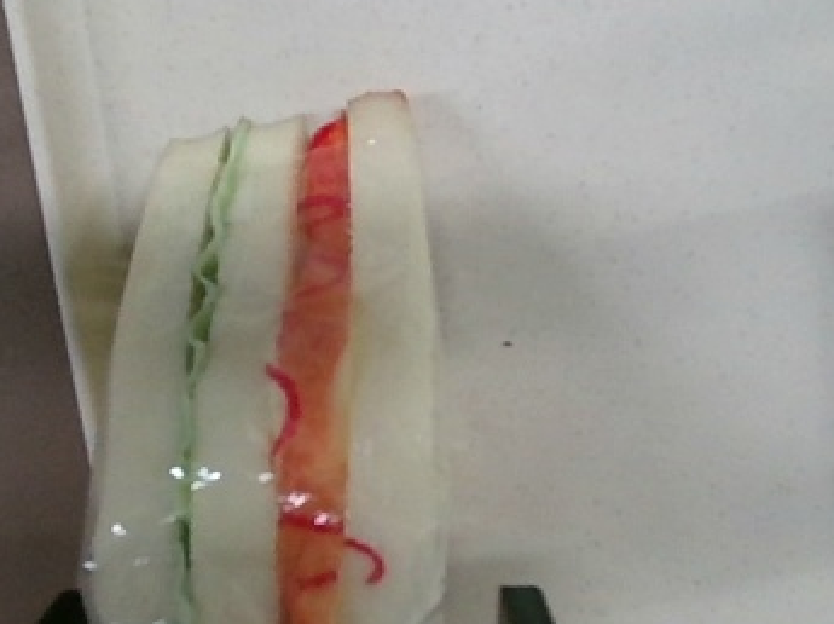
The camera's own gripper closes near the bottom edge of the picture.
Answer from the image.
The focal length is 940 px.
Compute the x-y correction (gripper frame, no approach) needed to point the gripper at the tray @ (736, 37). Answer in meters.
0.070 to the right, then 0.101 up
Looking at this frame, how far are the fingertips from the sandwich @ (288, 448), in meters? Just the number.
0.047
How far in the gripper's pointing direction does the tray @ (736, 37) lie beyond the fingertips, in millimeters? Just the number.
27
